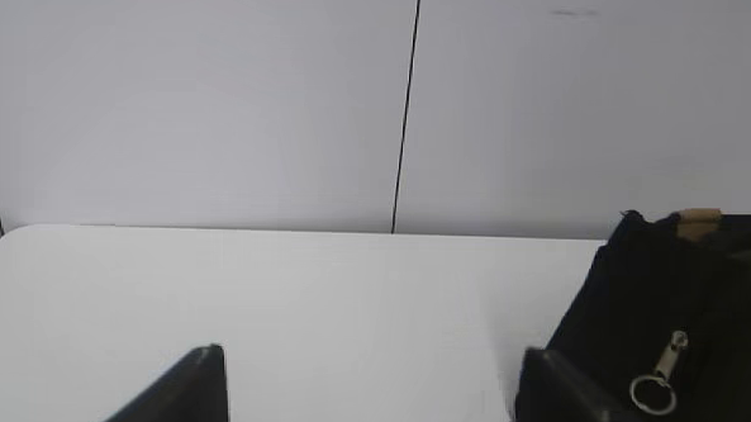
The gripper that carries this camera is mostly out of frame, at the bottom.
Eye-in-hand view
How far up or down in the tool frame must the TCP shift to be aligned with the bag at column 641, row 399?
15.0cm down.
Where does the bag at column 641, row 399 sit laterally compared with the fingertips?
16.2cm to the right.
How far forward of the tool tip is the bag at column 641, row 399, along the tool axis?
20.9cm.
